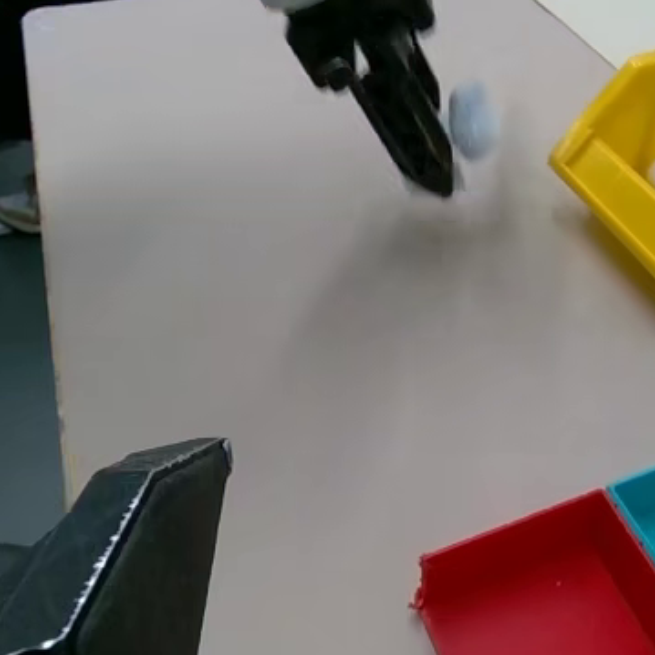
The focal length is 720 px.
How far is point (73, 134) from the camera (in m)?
0.463
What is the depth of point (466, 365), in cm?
32.1
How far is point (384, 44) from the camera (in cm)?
31.0
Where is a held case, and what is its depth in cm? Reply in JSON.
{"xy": [471, 121], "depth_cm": 35.3}
